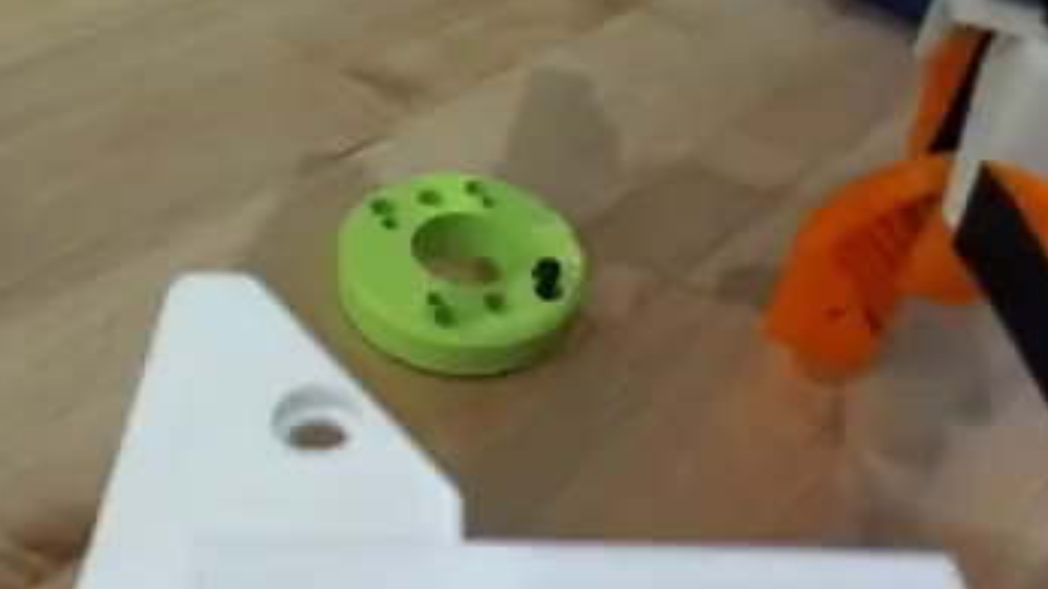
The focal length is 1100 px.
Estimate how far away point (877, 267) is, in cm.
36.7
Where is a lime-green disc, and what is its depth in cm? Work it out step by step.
Pixel: (463, 264)
Endpoints: (339, 274), (584, 274)
Span in the image = 584 − 339 = 245 px
Actual span ≈ 8.6 cm
Depth = focal length × actual span ÷ span in the image = 1100 × 8.6 ÷ 245 = 38.6 cm
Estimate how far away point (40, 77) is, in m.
0.477
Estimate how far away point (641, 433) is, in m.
0.362
